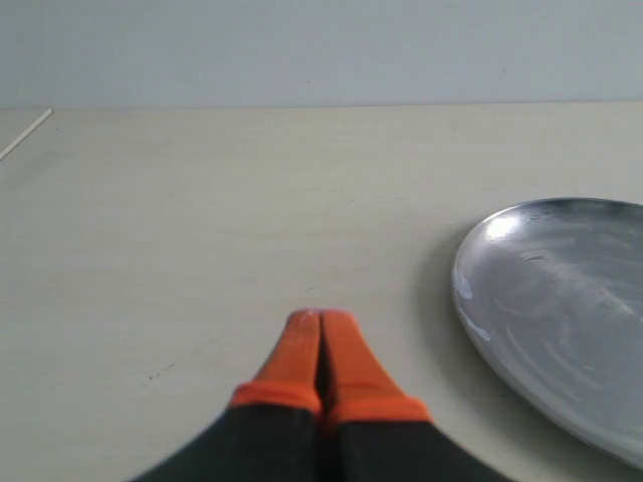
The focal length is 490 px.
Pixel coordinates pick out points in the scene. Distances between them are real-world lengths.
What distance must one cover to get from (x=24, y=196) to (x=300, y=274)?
0.310m

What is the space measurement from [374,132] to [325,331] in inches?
20.31

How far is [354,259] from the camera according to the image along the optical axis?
1.338 ft

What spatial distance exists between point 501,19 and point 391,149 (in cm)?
21.3

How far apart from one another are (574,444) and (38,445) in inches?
11.90

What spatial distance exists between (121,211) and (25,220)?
0.086 metres

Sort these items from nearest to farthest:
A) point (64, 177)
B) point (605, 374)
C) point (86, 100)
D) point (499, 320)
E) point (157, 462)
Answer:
1. point (157, 462)
2. point (605, 374)
3. point (499, 320)
4. point (64, 177)
5. point (86, 100)

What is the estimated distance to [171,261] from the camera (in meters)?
0.412

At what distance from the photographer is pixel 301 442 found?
6.7cm

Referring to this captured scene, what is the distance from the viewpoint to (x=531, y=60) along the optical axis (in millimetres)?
625

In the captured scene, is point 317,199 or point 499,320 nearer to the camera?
point 499,320

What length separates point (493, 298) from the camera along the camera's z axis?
36.4 cm

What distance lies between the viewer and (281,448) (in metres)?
0.065

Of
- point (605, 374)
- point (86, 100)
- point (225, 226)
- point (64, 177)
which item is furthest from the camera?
point (86, 100)

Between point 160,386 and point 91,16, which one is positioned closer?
point 160,386

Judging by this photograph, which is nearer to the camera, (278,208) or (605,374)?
(605,374)

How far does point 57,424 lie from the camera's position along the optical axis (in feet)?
0.971

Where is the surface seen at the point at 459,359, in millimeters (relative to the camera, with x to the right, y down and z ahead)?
(92, 92, 324)

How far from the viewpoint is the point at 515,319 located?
347mm

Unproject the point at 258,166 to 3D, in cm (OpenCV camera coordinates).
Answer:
(-6.6, -5.7, 54.0)

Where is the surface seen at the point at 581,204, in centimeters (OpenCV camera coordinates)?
(22.7, -1.2, 43.3)

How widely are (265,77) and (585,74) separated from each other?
16.04 inches

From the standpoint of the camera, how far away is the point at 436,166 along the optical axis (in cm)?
52.7
